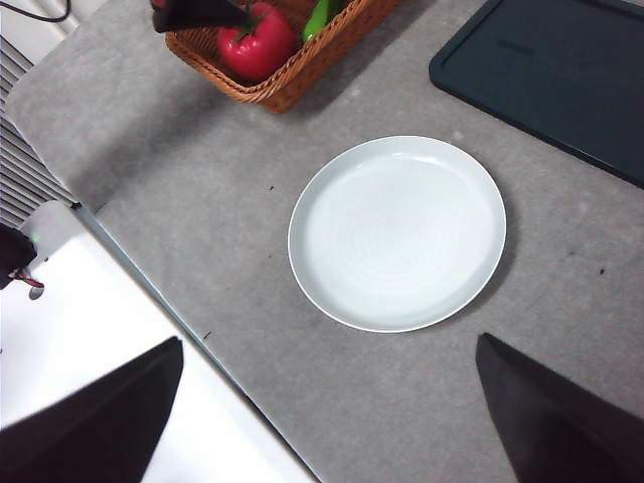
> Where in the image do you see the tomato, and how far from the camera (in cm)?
[257, 45], 48 cm
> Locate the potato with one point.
I can't spot any potato.
